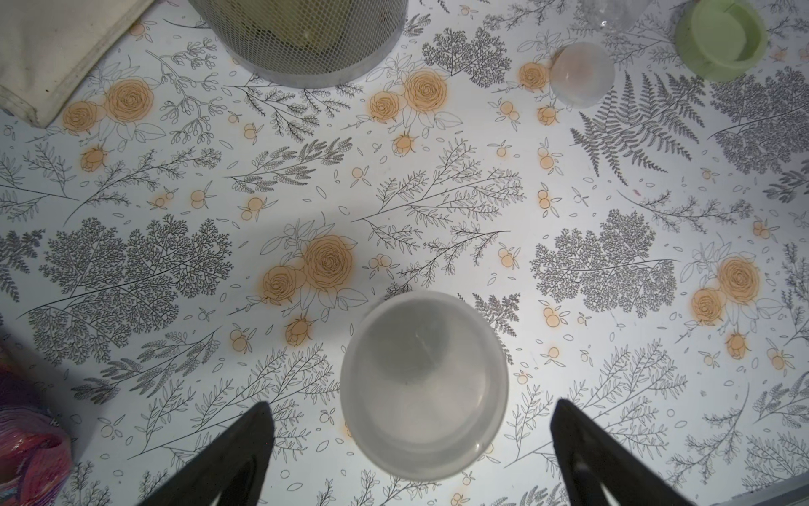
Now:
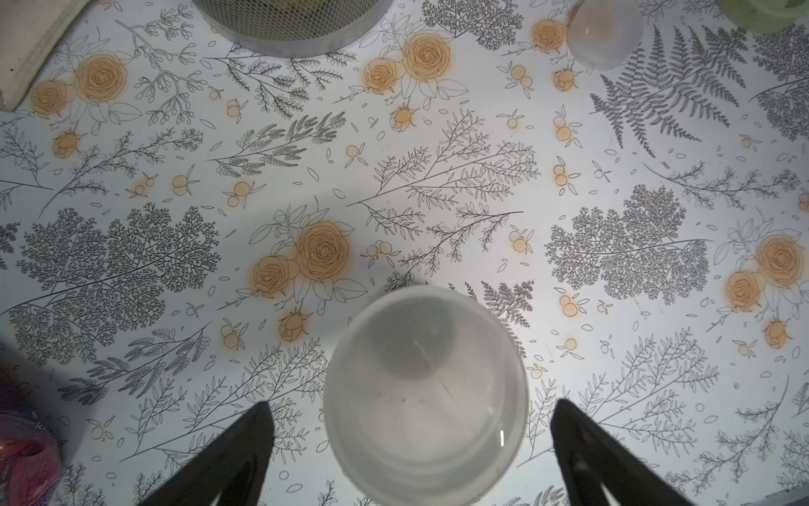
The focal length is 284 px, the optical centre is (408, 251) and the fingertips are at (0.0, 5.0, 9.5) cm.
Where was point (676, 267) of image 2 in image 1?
[647, 284]
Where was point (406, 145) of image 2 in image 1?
[406, 168]
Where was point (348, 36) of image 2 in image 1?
[356, 71]
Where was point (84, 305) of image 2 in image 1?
[101, 309]
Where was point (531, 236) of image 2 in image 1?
[517, 253]
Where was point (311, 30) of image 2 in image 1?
[323, 66]
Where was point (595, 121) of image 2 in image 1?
[574, 152]
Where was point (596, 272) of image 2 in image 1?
[576, 287]
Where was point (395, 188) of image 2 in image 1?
[395, 206]
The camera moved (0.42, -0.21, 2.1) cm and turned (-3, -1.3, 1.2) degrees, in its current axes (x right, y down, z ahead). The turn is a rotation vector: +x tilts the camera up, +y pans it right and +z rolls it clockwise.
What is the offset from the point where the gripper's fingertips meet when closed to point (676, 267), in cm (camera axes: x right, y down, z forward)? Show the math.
Match in image 1: (647, 284)
Lens distortion: small
Without the rotation = (647, 284) rotated by (3, 1.3, -1.2) degrees = (658, 264)
Parallax in x = 658 - 676 = -18 px
Pixels from centre = 658 - 408 = 250 px
Depth = (focal length * move right - pixels from centre * move ahead) / parallax = (284 * 0.42 - 250 * 2.1) / (-18) = (119.28 - 525) / (-18) = -405.72 / (-18) = 22.5 cm
Right of the camera = (x - centre x) * depth / focal length = (676 - 408) * 22.5 / 284 = 21.2 cm
Down from the camera = (y - centre y) * depth / focal length = (267 - 251) * 22.5 / 284 = 1.3 cm
Offset = (right, down, depth) - fingertips = (21.2, 1.3, 22.5) - (0.0, 5.0, 9.5) = (21.2, -3.7, 13.0) cm
Between the fingers? no
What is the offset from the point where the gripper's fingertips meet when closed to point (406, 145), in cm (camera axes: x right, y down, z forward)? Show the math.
Match in image 1: (406, 168)
Lens distortion: small
Without the rotation = (406, 168) rotated by (3, 1.3, -1.2) degrees = (411, 152)
Parallax in y = 152 - 145 = 7 px, too small to triangulate
Depth by eye ≈ 22.9 cm
Right of the camera ≈ -0.2 cm
Down from the camera ≈ -8.0 cm
Offset = (right, down, depth) - fingertips = (-0.2, -8.0, 22.9) - (0.0, 5.0, 9.5) = (-0.2, -13.0, 13.4) cm
Between the fingers? no
